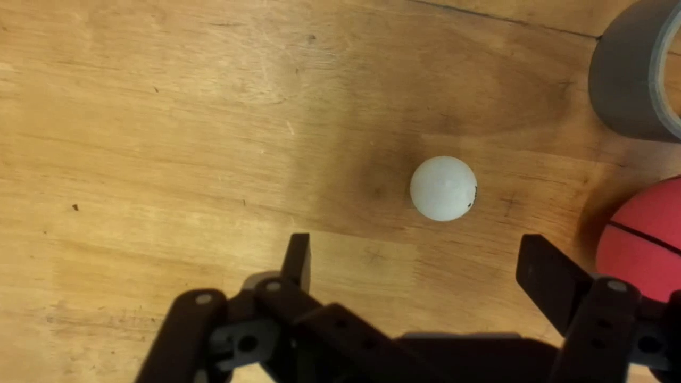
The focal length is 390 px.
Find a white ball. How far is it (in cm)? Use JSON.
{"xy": [443, 189], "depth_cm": 22.6}
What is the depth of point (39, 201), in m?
0.254
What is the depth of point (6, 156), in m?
0.248
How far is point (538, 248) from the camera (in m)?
0.144
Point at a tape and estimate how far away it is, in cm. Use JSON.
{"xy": [630, 102], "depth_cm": 22.2}
